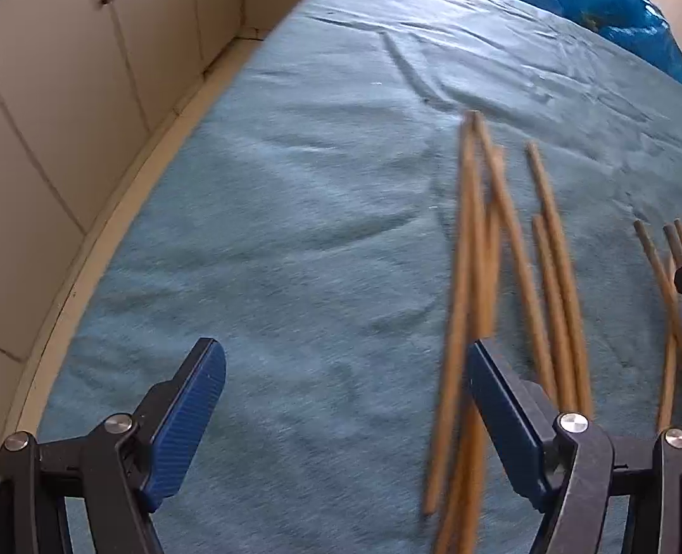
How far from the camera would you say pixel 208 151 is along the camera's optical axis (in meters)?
0.21

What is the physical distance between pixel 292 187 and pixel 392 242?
62mm

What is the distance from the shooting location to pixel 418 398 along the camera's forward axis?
0.523ft

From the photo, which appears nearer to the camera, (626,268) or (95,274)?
(626,268)

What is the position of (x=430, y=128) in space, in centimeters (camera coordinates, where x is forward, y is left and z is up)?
(24.6, -6.1, 10.0)

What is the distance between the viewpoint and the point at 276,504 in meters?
0.13

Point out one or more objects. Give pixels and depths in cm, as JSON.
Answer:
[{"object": "chopsticks", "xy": [553, 285], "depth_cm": 19.3}]

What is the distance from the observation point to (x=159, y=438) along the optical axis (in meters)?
0.07

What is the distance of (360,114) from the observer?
0.796 feet

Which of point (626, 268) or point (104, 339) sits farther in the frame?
point (626, 268)

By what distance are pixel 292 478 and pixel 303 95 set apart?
231mm

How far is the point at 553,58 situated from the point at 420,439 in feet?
1.42

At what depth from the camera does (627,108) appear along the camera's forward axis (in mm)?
328

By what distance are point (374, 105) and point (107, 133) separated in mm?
947

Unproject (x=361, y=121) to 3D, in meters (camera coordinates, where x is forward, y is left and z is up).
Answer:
(0.240, -0.014, 0.101)

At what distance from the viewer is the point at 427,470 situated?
144mm

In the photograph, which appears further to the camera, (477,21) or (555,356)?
(477,21)

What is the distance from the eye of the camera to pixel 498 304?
18.7 centimetres
